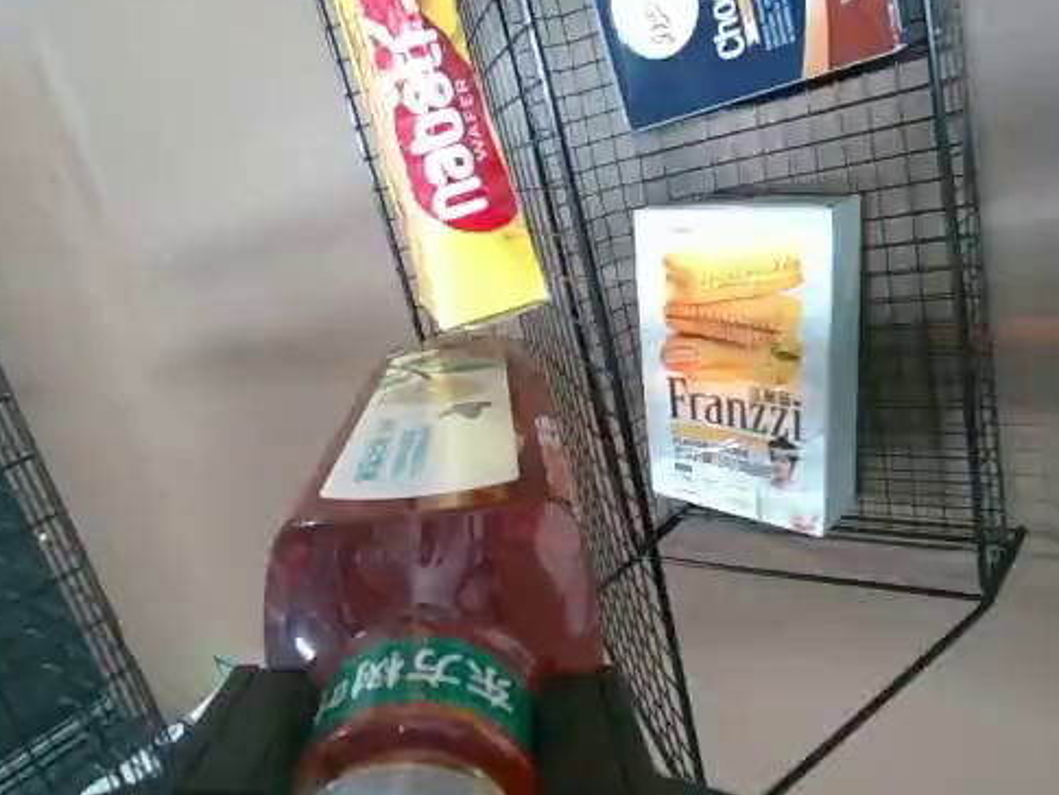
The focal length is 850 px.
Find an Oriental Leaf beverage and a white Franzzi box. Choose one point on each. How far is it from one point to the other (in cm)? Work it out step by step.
Oriental Leaf beverage: pixel (431, 538), depth ~ 15.0 cm
White Franzzi box: pixel (754, 354), depth ~ 39.5 cm
Difference in the image plane ~ 14.8 cm
Depth difference = 39.5 - 15.0 = 24.5 cm
Straight-line distance = sqrt(difference in the image plane**2 + depth difference**2) = sqrt(14.8**2 + 24.5**2) = 28.6 cm
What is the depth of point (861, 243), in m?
0.387
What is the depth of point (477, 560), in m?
0.149
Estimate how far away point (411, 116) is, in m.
0.247
